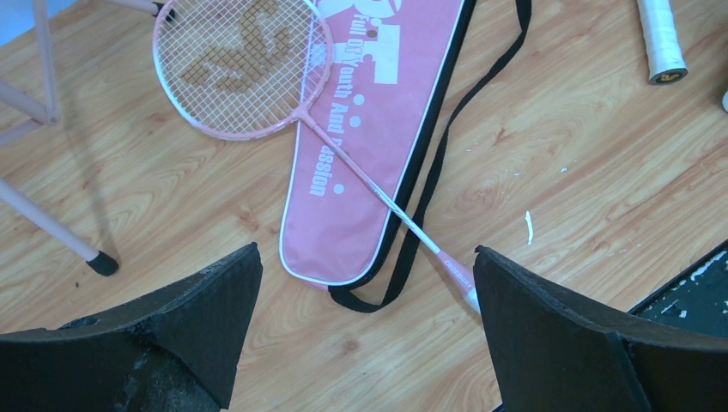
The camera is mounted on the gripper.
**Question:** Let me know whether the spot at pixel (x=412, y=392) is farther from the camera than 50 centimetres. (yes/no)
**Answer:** No.

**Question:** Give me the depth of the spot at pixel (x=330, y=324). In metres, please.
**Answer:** Depth: 0.360 metres.

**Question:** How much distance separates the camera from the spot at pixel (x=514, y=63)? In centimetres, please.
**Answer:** It's 41.1 centimetres away.

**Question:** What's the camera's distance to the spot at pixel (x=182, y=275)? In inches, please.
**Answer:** 15.3 inches from the camera.

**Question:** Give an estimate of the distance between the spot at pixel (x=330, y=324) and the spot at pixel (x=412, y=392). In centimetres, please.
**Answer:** Best guess: 9.7 centimetres.

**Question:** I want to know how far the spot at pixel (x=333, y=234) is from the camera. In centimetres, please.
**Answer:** Roughly 36.6 centimetres from the viewpoint.

